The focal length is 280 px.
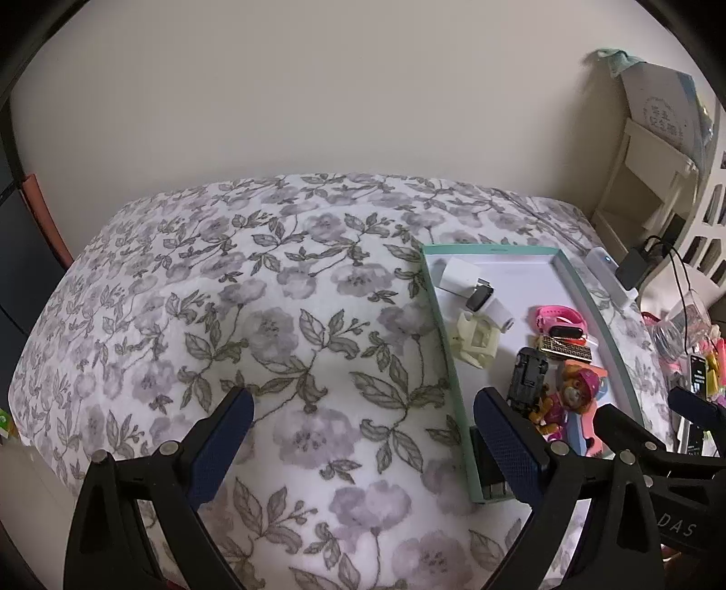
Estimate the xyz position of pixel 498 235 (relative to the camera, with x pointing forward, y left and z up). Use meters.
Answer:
(0.400, -0.221, 0.123)

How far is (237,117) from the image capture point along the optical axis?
0.455m

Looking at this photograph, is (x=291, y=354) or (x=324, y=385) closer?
(x=324, y=385)

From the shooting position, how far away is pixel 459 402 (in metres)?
0.223

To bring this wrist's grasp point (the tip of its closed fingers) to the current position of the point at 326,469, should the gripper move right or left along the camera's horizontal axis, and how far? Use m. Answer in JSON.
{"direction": "left", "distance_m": 0.030}

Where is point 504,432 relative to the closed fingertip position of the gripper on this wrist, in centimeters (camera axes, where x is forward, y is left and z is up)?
(-4.8, -5.1, -0.8)

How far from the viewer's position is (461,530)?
17.1 cm

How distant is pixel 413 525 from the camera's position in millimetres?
178

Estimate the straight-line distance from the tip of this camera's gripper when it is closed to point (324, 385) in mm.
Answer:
140

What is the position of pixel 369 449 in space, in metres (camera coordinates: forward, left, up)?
(0.224, -0.007, -0.120)

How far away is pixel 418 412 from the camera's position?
0.242 m

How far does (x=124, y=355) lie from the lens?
0.908ft

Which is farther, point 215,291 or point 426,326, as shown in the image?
point 215,291

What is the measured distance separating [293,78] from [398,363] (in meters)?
0.549

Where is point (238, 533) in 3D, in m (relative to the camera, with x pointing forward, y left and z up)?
(0.169, 0.108, -0.193)

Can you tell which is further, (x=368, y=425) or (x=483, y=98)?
(x=483, y=98)

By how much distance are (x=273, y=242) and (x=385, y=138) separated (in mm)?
311

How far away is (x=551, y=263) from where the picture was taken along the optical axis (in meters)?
0.359

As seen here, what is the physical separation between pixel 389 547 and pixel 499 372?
0.652 feet

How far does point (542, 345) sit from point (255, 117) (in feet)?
2.135

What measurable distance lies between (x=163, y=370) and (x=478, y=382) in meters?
0.353

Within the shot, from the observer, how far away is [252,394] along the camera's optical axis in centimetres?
25.5

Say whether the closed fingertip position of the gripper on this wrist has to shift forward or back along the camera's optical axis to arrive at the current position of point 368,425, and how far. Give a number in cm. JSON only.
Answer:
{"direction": "forward", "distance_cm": 10.7}

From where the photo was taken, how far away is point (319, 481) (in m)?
0.205

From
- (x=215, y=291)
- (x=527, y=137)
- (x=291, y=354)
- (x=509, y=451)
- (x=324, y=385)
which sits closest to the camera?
(x=509, y=451)

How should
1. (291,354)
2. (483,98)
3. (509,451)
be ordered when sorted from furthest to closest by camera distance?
(483,98)
(291,354)
(509,451)

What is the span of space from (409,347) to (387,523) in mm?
175
